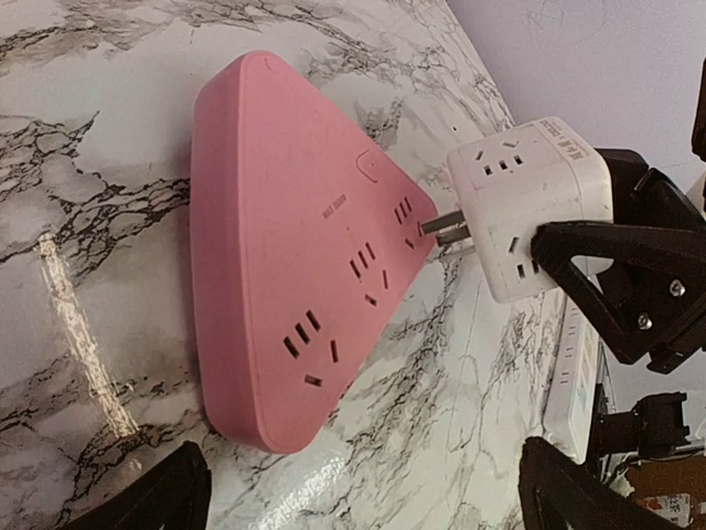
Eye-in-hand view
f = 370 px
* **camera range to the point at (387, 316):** 15 centimeters
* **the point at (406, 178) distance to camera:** 18 centimeters
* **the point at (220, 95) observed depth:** 10 centimeters
